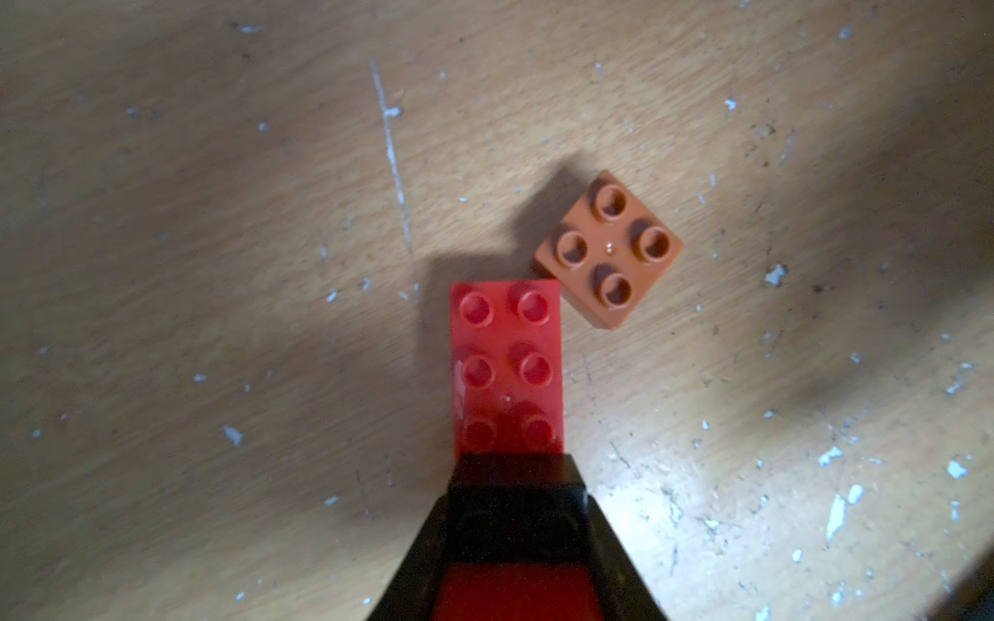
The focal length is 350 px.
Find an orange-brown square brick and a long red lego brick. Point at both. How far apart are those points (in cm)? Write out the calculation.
Orange-brown square brick: pixel (610, 248), depth: about 9.6 cm
Long red lego brick: pixel (505, 365), depth: about 9.4 cm
Difference in the image plane: about 4.2 cm
Depth difference = 9.6 - 9.4 = 0.2 cm
Straight-line distance = sqrt(difference in the image plane^2 + depth difference^2) = sqrt(4.2^2 + 0.2^2) = 4.2 cm
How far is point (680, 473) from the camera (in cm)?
11.7
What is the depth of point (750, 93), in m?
0.116
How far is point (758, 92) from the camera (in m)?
0.116
